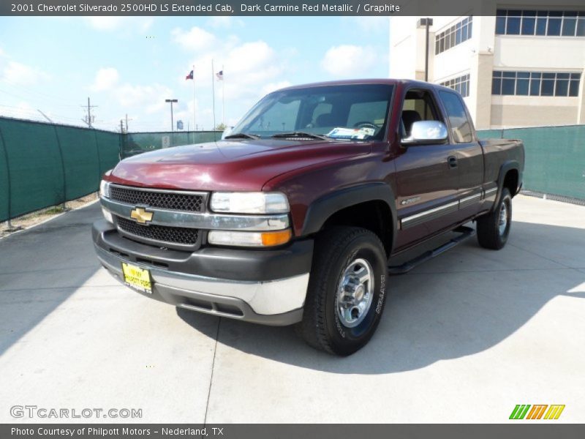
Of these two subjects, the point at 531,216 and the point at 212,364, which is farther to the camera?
the point at 531,216

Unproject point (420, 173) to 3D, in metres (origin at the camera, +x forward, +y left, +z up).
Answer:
(3.71, -1.08, 0.38)

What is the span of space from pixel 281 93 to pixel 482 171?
2.43 meters

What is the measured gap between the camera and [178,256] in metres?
2.64

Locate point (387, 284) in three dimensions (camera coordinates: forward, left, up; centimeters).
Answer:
(337, -72, -50)

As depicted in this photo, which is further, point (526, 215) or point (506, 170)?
point (526, 215)

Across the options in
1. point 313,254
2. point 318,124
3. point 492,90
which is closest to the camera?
point 313,254

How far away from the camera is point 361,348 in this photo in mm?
3184

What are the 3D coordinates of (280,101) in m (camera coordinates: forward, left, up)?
(4.30, 0.12, 1.15)

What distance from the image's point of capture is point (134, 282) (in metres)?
2.91

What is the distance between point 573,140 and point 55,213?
38.6 feet

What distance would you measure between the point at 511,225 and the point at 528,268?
2.95 meters

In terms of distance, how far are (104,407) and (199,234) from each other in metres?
1.12

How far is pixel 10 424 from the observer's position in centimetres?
239

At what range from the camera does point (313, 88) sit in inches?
164

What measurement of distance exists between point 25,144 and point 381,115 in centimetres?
732

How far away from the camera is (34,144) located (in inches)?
336

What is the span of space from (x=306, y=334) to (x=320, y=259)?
0.52 metres

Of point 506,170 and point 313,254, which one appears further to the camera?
point 506,170

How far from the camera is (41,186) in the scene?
28.6ft

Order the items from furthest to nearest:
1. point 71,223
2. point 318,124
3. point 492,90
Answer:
point 492,90 > point 71,223 > point 318,124

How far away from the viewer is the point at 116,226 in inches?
127

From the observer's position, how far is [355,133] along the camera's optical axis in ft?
11.3
